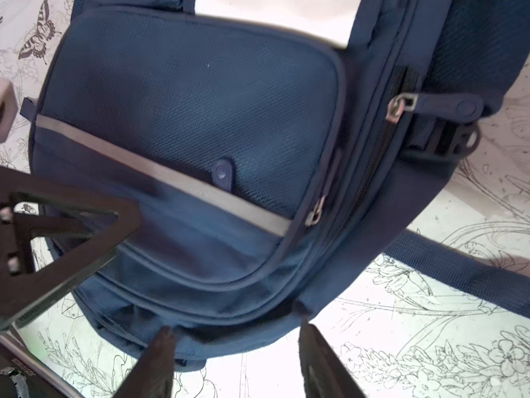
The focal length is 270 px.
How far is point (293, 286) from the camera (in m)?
0.16
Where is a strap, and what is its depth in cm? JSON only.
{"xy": [517, 297], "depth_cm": 18.2}
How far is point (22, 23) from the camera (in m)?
0.41
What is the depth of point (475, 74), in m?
0.14
